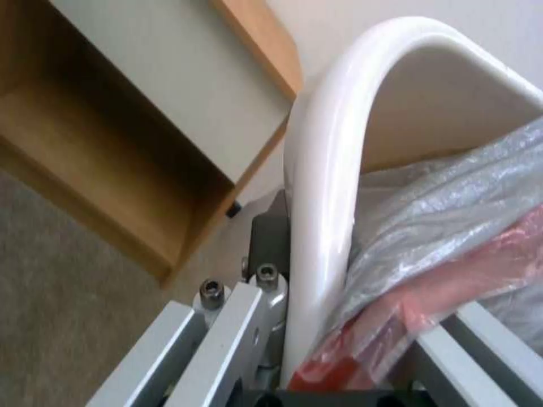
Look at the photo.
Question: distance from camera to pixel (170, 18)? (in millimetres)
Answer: Depth: 369 mm.

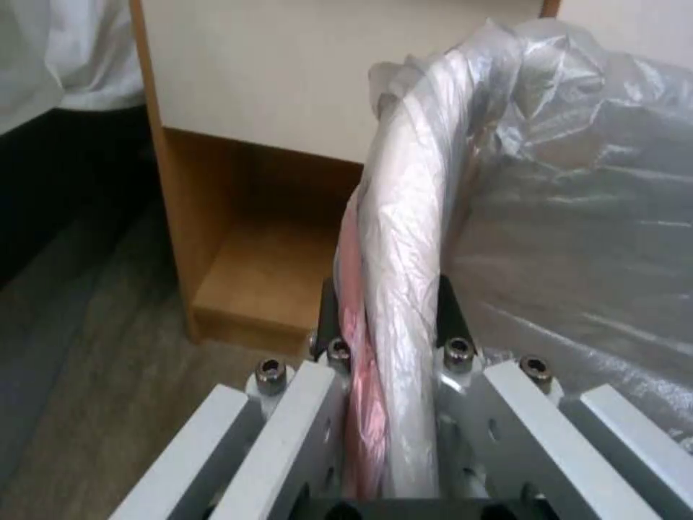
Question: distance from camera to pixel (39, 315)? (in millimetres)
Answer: Depth: 470 mm.

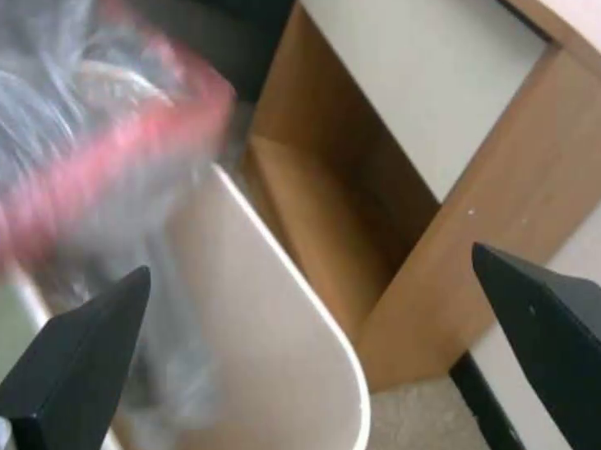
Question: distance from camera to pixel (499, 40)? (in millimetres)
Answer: Depth: 393 mm.

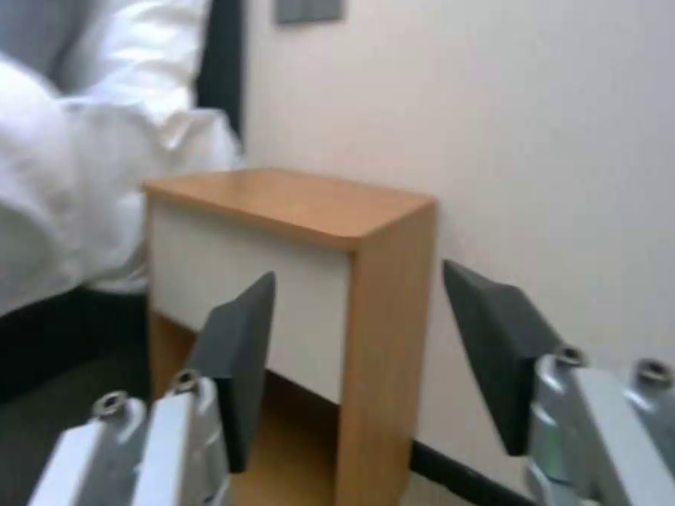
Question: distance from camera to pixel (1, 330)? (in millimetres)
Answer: Depth: 499 mm.

